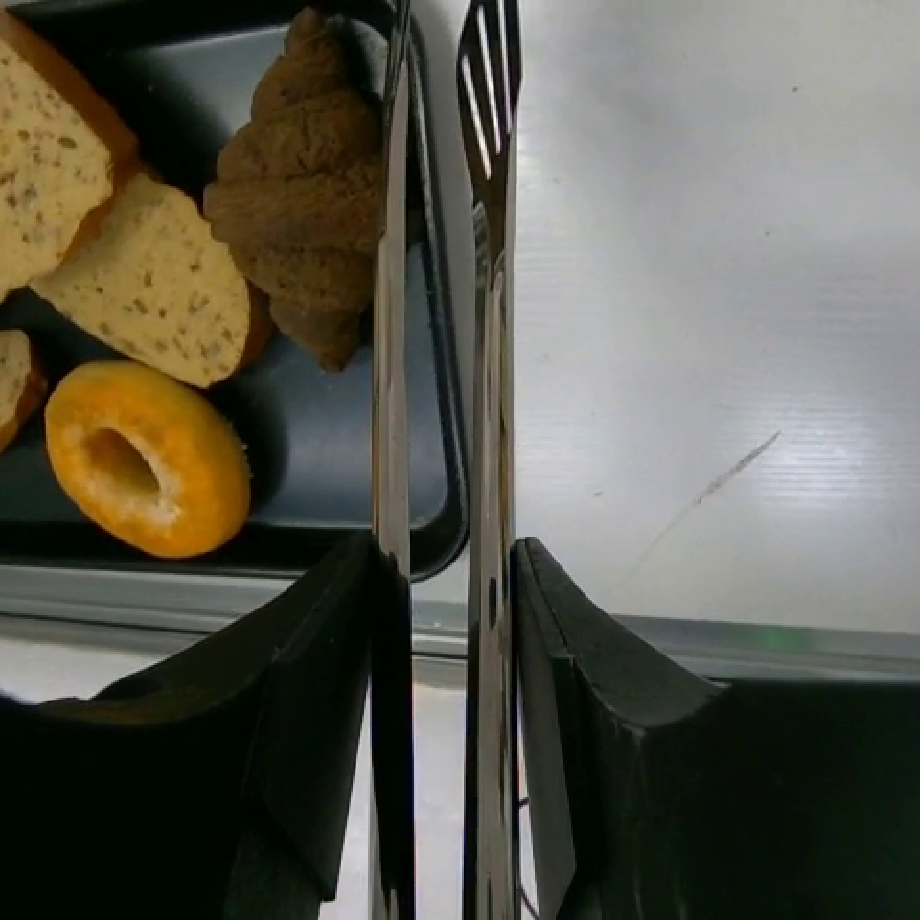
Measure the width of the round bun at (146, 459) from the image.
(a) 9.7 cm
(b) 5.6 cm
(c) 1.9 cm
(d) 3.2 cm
(a) 9.7 cm
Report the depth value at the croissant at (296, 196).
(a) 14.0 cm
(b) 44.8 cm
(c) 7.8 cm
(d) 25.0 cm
(d) 25.0 cm
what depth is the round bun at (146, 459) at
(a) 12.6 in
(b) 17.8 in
(a) 12.6 in
